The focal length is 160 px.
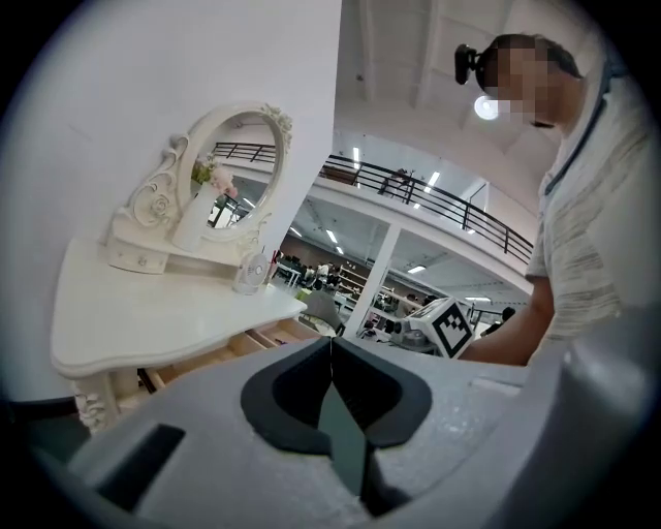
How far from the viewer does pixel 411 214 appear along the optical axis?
280.7 centimetres

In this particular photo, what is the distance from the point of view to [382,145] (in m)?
3.807

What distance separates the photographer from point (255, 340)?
44.3cm

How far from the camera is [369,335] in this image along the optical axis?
8.633ft

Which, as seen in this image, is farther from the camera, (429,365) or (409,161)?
(409,161)

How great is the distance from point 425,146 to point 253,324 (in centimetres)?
512.8

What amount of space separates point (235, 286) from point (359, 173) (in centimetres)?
375.5

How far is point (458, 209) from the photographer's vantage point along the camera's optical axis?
3018 mm

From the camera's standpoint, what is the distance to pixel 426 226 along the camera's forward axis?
9.122 feet

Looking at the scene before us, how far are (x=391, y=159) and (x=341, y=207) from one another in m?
2.646

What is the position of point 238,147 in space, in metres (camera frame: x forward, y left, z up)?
(3.443, 2.618, 3.238)

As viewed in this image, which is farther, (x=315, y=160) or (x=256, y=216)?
(x=315, y=160)

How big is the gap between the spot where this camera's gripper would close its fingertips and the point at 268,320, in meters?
0.485

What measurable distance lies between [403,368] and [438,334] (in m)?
0.128

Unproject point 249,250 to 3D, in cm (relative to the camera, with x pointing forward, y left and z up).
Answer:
(84.2, 47.0, 6.4)

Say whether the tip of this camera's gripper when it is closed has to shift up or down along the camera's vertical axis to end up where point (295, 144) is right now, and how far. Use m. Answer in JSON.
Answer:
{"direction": "up", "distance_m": 0.740}

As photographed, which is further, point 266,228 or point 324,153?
point 324,153

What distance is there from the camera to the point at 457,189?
3.828 m

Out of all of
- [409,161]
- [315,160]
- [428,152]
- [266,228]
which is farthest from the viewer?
[409,161]

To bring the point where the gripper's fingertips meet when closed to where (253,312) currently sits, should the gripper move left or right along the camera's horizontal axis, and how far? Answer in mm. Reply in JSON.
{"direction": "left", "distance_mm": 281}

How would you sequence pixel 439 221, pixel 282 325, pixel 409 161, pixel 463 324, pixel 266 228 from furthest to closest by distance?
pixel 409 161 → pixel 439 221 → pixel 266 228 → pixel 282 325 → pixel 463 324

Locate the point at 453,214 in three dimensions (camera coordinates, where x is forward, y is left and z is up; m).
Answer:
(2.995, -2.852, 1.099)

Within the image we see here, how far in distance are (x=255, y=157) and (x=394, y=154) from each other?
12.747 ft

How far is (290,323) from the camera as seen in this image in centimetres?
77.4

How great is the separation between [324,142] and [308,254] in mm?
4846

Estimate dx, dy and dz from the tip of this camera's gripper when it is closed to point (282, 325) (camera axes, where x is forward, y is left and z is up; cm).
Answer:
(66.5, 26.4, -28.8)

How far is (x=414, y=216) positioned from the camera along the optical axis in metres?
2.790
